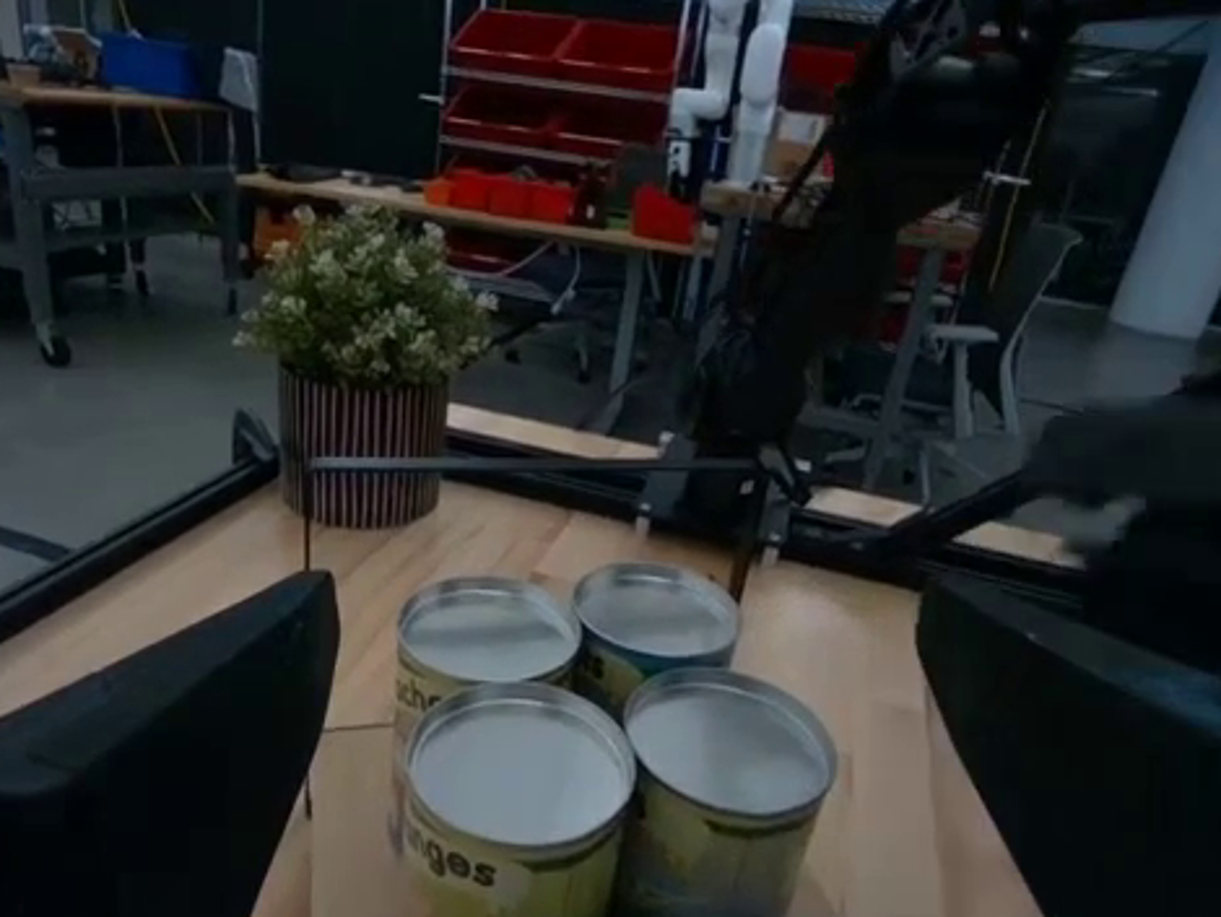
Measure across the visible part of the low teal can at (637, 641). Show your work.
True size ~ 6.0 cm
Endpoints: (583, 641), (736, 641)
Size in pixels = 736 - 583 = 153 px
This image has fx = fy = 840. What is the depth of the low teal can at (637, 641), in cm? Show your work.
Distance from the camera = focal length * true size / size in pixels = 840 * 6.0 / 153 = 32.9 cm
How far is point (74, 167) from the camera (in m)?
3.553
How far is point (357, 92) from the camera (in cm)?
415.6
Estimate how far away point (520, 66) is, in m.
3.914
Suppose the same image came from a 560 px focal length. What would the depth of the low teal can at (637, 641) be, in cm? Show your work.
Distance from the camera = focal length * true size / size in pixels = 560 * 6.0 / 153 = 22.0 cm
